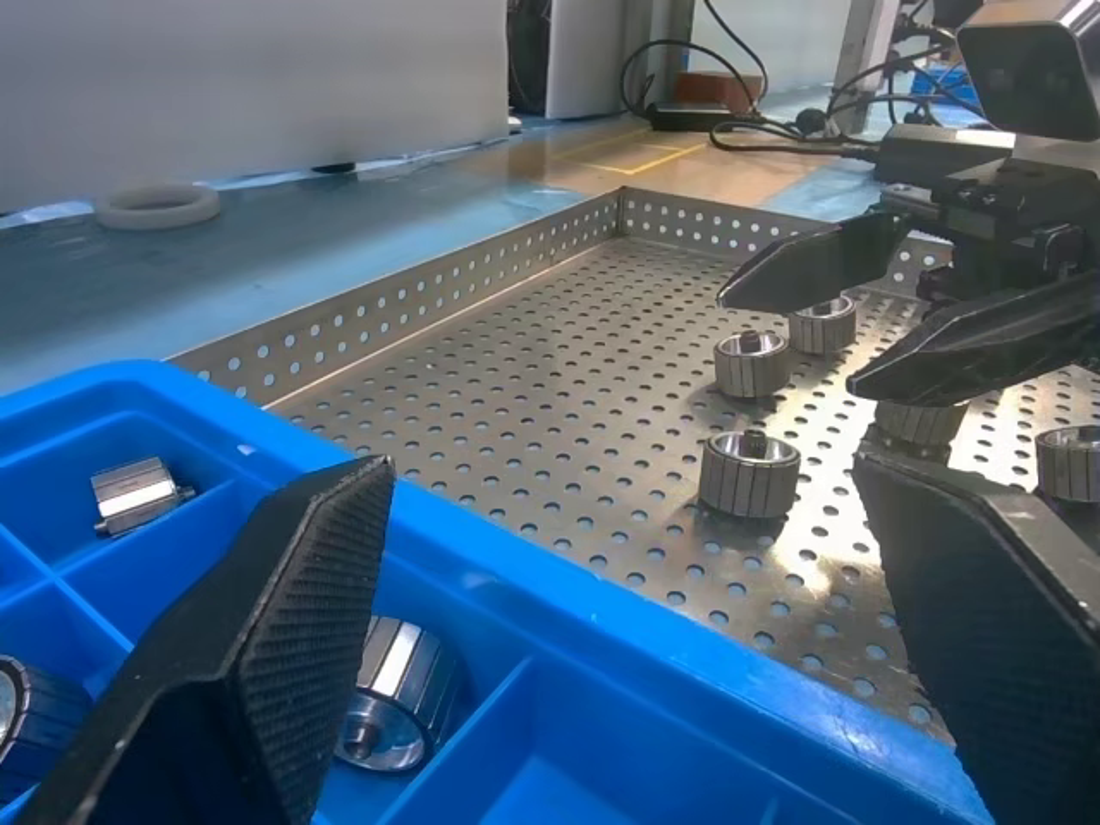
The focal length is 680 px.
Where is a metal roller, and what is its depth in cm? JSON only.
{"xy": [750, 468], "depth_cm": 25.0}
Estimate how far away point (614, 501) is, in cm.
26.4
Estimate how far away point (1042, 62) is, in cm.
20.0
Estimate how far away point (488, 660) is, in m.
0.167
